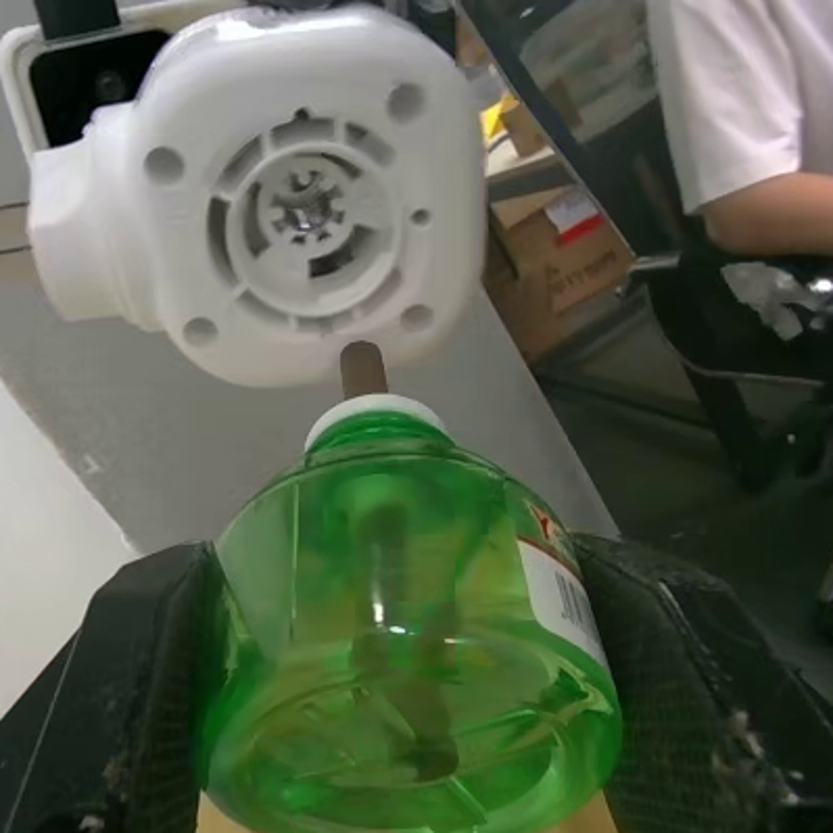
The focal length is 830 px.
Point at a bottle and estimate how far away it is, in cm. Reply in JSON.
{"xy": [406, 650], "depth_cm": 7.2}
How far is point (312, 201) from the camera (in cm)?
11.9
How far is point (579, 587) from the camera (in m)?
0.083
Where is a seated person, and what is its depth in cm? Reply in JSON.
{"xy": [823, 188], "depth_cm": 78.3}
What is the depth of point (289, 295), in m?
0.124
